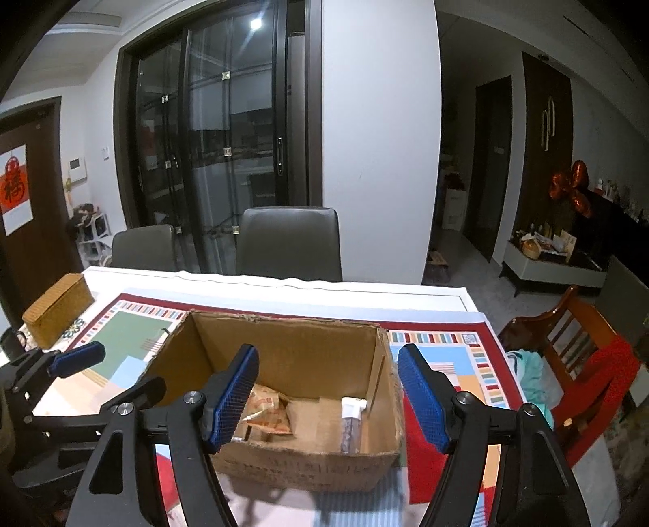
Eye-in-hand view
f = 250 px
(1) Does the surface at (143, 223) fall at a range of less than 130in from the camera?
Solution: yes
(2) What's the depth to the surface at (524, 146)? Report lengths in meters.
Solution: 1.487m
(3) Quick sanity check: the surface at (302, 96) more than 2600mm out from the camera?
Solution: no
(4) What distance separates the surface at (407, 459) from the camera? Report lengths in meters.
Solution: 0.246m
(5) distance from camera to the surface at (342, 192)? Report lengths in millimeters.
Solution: 1238mm
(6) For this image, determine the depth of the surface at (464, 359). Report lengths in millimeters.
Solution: 391mm
